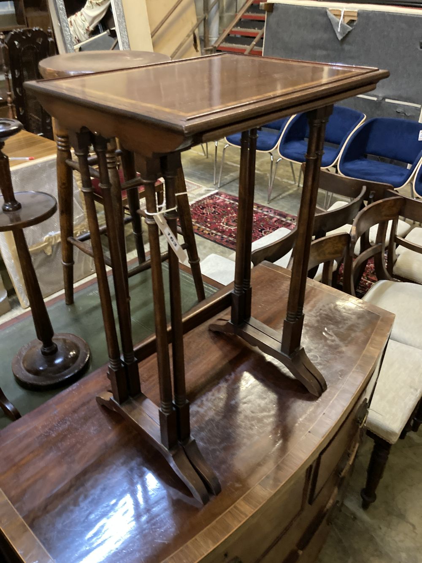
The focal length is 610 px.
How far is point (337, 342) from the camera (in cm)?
141.6
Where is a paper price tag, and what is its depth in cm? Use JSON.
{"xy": [170, 237], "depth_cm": 90.7}
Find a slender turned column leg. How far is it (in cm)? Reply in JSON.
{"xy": [178, 335], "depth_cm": 100.1}
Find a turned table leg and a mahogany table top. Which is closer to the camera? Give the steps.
Turned table leg: at (102, 275), depth ≈ 109.0 cm
Mahogany table top: at (200, 93), depth ≈ 93.3 cm
Compare the depths: 93.3 < 109.0
Closer to the camera: mahogany table top
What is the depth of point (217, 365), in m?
1.352
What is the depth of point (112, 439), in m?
1.163
